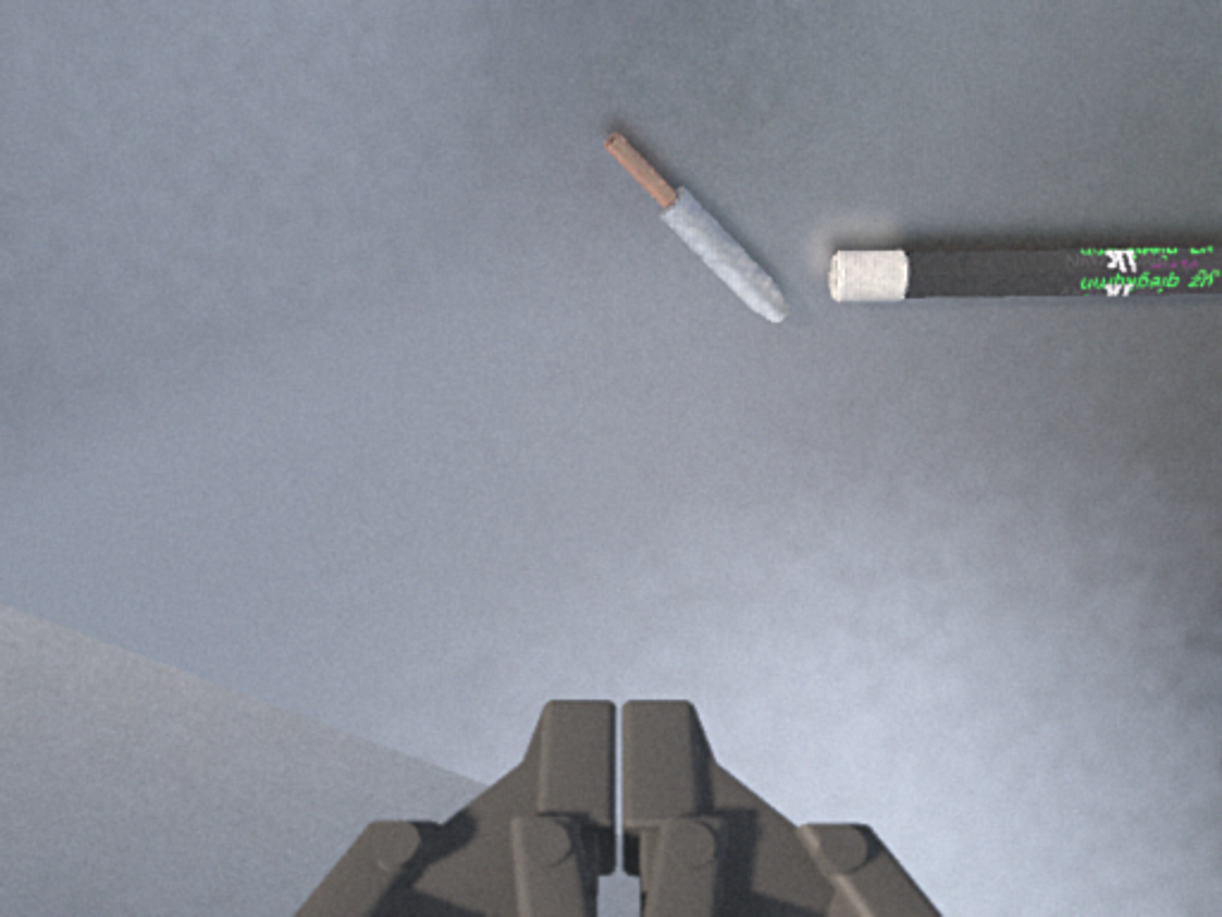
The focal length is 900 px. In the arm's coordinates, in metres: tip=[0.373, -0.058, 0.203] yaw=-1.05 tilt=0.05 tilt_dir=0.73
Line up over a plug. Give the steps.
Plug: at (702, 235)
Where the gripper would land: (625, 276)
Error right in the picture ≈ 0.016 m
Error up in the picture ≈ 0.013 m
Picture right, in the arm's axes = (cos(yaw), sin(yaw)) = (cos(-1.05), sin(-1.05)) = (0.498, -0.867)
Picture up, in the arm's axes = (-sin(yaw), cos(yaw)) = (0.867, 0.498)
Move = error right × picture right + error up × picture up = 0.016 × (0.498, -0.867) + 0.013 × (0.867, 0.498) = (0.019, -0.007) m
Goal = tip + move = (0.373, -0.058) + (0.019, -0.007) = (0.392, -0.065) m
Distance to move = √(0.019² + (-0.007)²) = 0.02025 m
Lined up before moving (within 0.02 m)? 0.02025 ≥ 0.02, so no
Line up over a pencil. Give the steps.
Pencil: at (1022, 273)
Where the gripper would land: (625, 276)
Error right in the picture ≈ 0.081 m
Error up in the picture ≈ 0.007 m
Picture right, in the arm's axes = (cos(yaw), sin(yaw)) = (cos(-1.05), sin(-1.05)) = (0.498, -0.867)
Picture up, in the arm's axes = (-sin(yaw), cos(yaw)) = (0.867, 0.498)
Move = error right × picture right + error up × picture up = 0.081 × (0.498, -0.867) + 0.007 × (0.867, 0.498) = (0.046, -0.067) m
Goal = tip + move = (0.373, -0.058) + (0.046, -0.067) = (0.419, -0.125) m
Distance to move = √(0.046² + (-0.067)²) = 0.081 m
Lined up before moving (within 0.02 m)? 0.081 ≥ 0.02, so no
